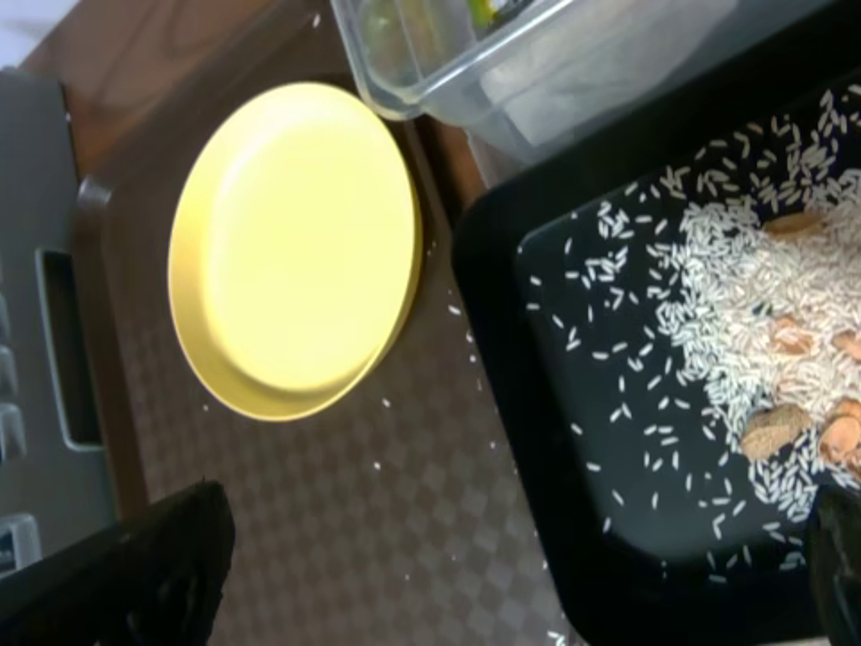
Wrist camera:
Scanning the photo from its right edge to its left, does the centre come after or before the yellow plate located at (295, 241)? Format: JSON -> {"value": "before"}
Does the part of the black tray located at (643, 598) lie within pixel columns width / 2 to width? Format: JSON -> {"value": "yes"}
Which half of the frame is the better place to drop a tool that must not touch the yellow plate located at (295, 241), right or left? Format: JSON -> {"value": "right"}
